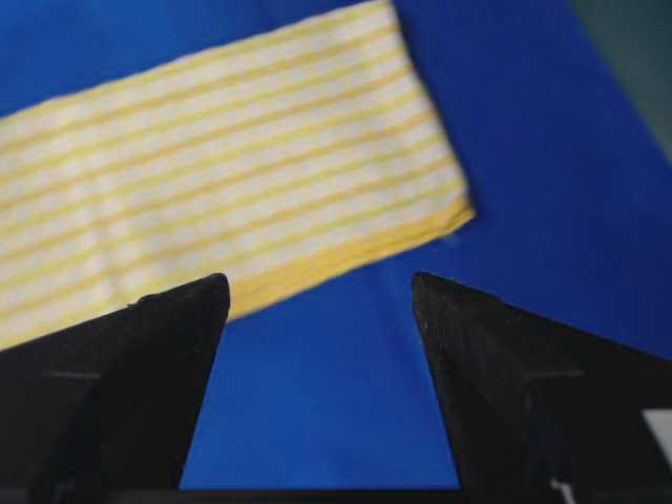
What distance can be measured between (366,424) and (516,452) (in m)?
0.175

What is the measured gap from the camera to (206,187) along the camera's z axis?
32.7 centimetres

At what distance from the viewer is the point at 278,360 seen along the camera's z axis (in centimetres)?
29.9

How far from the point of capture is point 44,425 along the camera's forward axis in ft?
0.254

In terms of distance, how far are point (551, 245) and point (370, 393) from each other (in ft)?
0.363

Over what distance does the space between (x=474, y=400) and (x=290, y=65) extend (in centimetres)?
26.3

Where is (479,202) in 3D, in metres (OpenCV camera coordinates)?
(0.071, -0.029, 0.327)

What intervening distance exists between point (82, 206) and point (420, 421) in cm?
18.5

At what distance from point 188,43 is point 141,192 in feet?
0.299

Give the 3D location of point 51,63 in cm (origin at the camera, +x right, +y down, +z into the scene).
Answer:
(-14.6, -10.4, 35.6)

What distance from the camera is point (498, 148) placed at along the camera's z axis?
1.111 ft

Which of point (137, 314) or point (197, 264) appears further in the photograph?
point (197, 264)

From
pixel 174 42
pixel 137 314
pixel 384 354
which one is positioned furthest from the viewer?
pixel 174 42

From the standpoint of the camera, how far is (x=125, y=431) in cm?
8.7

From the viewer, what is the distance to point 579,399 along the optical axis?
0.268ft

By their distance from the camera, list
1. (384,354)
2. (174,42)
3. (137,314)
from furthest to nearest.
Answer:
(174,42), (384,354), (137,314)

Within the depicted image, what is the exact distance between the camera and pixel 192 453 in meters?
0.285

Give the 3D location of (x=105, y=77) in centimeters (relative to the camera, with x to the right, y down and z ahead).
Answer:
(-11.7, -9.5, 35.3)

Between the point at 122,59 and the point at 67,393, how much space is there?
0.312m

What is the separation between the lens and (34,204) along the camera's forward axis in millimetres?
324

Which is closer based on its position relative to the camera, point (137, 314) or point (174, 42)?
point (137, 314)

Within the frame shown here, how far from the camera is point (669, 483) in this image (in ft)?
0.259

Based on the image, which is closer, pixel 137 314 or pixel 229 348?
pixel 137 314
